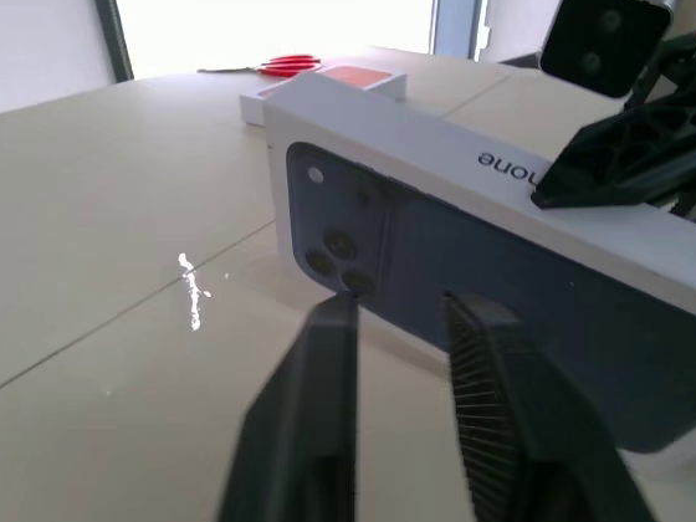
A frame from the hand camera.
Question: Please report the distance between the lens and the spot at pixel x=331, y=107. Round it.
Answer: From the viewpoint of this photo, the spot at pixel x=331, y=107 is 0.17 m away.

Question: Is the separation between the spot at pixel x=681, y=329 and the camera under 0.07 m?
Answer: No.

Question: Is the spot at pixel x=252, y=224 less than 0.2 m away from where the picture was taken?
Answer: No.

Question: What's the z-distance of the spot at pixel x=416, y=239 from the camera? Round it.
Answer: The z-distance from the camera to the spot at pixel x=416, y=239 is 0.17 m.

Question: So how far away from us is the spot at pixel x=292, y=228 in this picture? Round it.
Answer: The spot at pixel x=292, y=228 appears at a camera distance of 0.21 m.

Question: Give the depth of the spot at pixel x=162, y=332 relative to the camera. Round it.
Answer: As far as I can tell, the spot at pixel x=162, y=332 is 0.25 m from the camera.

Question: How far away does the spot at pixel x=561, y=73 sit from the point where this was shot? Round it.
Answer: The camera is separated from the spot at pixel x=561, y=73 by 0.19 m.

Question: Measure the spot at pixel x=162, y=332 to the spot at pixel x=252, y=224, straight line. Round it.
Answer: The distance from the spot at pixel x=162, y=332 to the spot at pixel x=252, y=224 is 0.11 m.

